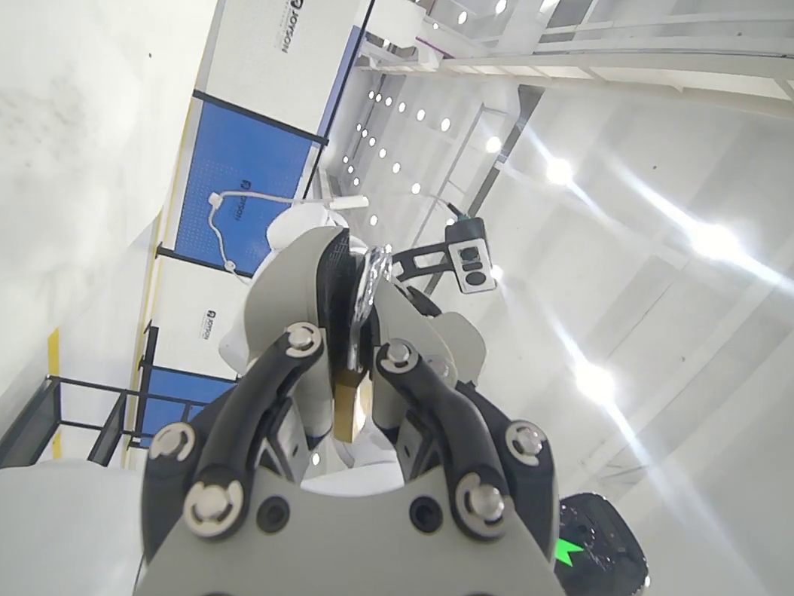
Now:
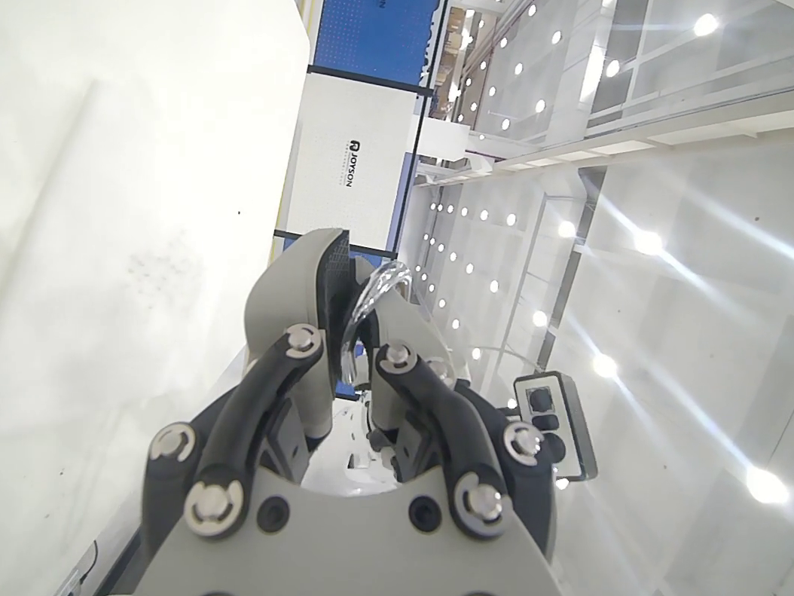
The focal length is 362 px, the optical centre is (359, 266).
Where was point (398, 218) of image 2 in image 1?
[335, 101]
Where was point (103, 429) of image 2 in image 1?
out of view
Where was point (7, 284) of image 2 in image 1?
out of view
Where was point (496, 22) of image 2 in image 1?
out of view
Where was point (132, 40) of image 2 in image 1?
out of view
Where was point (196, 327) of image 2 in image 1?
[93, 194]
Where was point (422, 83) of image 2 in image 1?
out of view
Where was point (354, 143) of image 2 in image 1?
out of view
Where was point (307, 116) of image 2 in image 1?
out of view
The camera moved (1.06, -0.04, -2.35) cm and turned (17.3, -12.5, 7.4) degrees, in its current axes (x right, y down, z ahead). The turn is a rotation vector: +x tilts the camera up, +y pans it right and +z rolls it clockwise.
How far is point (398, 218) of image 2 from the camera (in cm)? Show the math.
Match in image 1: (335, 101)
Lens distortion: small
Corrected for the turn = (335, 101) rotated by (-17.3, 12.5, -7.4) degrees = (401, 219)
Disparity in x = 401 − 398 = 3 px, too small to triangulate
Depth by eye ≈ 317.2 cm
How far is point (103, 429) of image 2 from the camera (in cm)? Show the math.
Match in image 1: out of view, so can't triangulate
Depth by eye ≈ 28.4 cm
